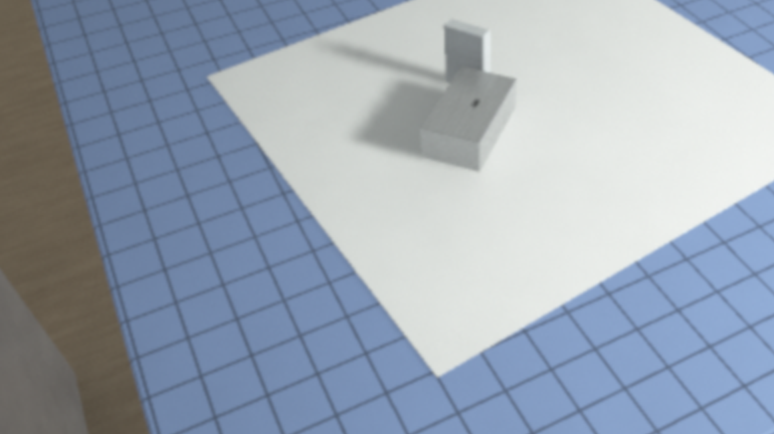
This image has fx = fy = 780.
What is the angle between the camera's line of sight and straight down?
44 degrees

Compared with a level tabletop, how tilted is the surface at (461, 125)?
1 degree

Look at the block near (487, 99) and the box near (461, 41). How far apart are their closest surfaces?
6 mm

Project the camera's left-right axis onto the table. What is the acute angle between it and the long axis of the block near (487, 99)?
65 degrees

